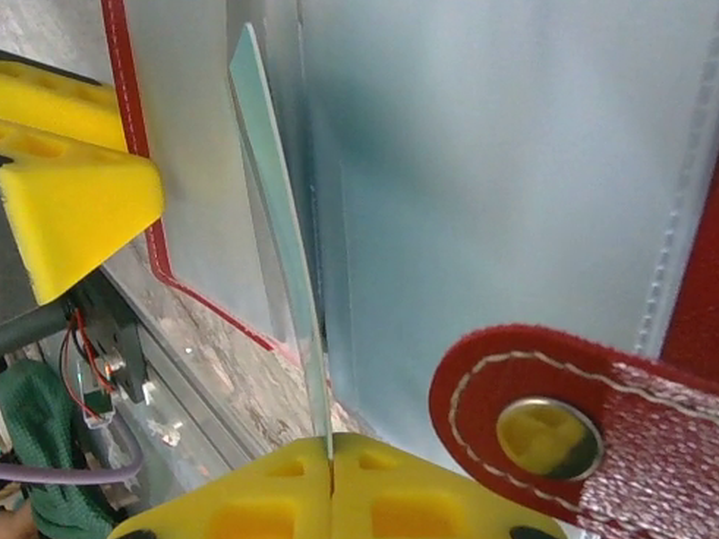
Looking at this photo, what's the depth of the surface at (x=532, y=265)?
About 8 cm.
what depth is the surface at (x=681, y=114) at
6 cm, roughly.
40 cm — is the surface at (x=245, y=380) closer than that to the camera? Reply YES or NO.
YES
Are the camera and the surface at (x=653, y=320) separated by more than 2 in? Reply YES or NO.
YES
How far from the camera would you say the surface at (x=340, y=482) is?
About 8 cm from the camera.
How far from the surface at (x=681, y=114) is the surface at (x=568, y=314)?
approx 3 cm
